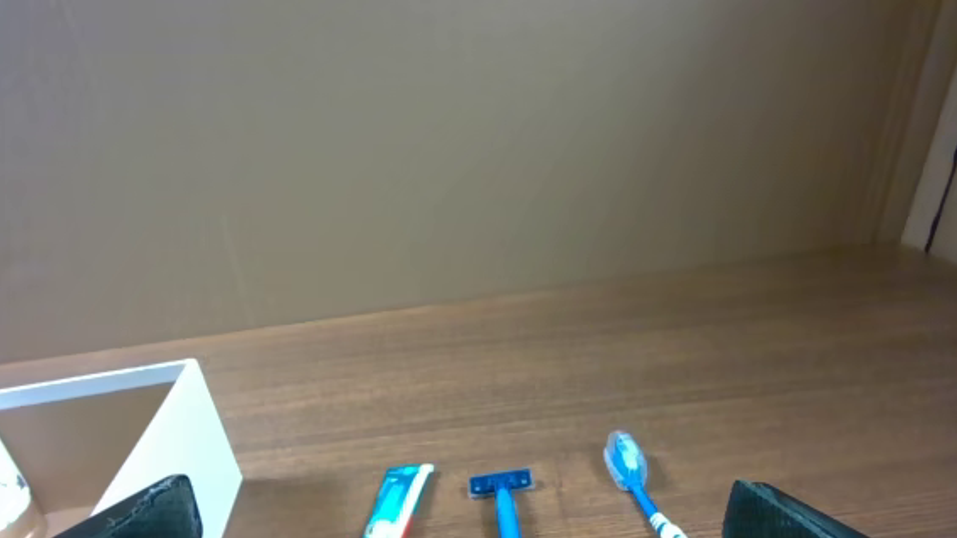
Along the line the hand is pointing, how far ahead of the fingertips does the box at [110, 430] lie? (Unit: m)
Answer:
about 0.220 m
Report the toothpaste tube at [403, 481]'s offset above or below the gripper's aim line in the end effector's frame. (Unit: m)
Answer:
down by 0.182 m
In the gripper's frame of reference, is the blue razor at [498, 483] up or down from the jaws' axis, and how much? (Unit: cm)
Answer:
down by 18.0 cm
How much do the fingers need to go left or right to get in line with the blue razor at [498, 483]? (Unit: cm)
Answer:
right by 1.3 cm
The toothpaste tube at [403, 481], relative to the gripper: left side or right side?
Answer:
left
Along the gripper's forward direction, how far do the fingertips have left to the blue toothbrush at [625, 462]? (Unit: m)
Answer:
about 0.198 m
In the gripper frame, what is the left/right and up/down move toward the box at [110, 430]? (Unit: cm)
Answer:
left by 24.3 cm, down by 15.6 cm
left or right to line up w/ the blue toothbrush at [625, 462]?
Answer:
right
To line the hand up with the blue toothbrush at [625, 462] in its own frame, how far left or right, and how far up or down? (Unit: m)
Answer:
right by 0.092 m, down by 0.161 m
